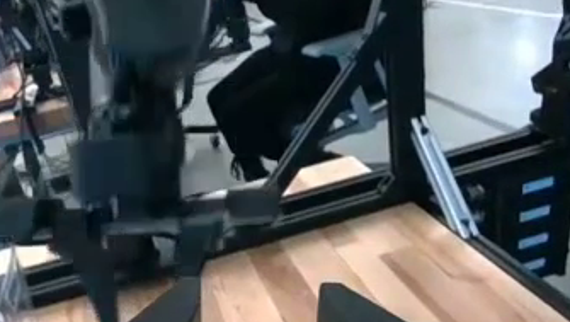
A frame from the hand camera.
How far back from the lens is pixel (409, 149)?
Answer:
Approximately 703 mm.
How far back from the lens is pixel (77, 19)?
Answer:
Approximately 339 mm.
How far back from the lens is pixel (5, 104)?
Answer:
Approximately 1601 mm.
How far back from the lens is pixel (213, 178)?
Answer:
Approximately 2990 mm.
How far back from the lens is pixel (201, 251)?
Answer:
Approximately 334 mm.
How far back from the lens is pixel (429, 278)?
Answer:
Approximately 580 mm.
